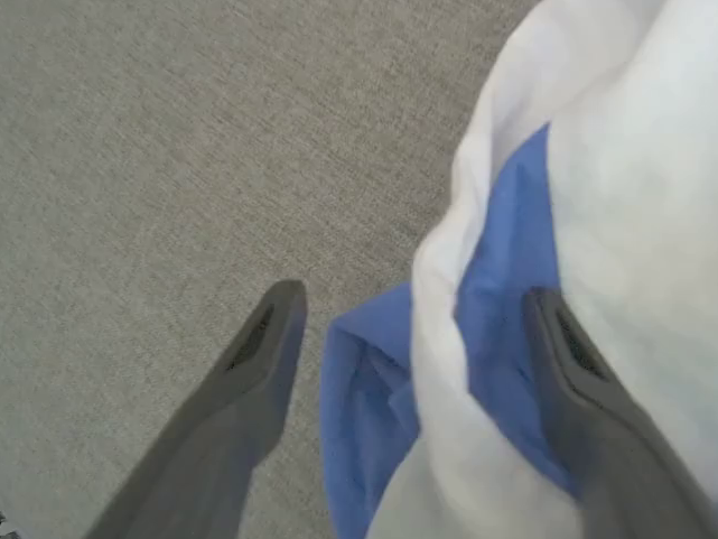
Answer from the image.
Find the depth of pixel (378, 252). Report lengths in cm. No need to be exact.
Roughly 13 cm
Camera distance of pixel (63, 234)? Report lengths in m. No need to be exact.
Roughly 0.17 m
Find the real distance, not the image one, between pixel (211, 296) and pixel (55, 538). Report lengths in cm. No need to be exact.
Roughly 9 cm
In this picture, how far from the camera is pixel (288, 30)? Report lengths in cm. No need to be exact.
Roughly 15 cm
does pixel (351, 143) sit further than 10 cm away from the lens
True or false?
True
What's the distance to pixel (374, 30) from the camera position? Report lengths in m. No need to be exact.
Roughly 0.14 m
